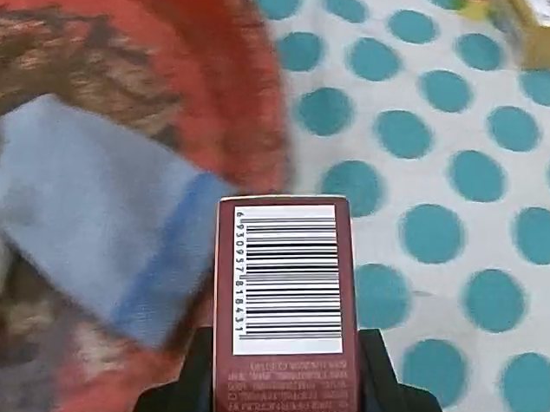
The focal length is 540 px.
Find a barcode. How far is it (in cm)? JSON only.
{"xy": [288, 310], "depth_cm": 9.8}
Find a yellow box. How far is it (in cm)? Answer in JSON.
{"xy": [548, 25], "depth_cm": 20.5}
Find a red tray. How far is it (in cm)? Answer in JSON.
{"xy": [114, 17], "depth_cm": 25.2}
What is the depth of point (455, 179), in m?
0.203
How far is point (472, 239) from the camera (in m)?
0.191
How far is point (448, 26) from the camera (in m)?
0.242
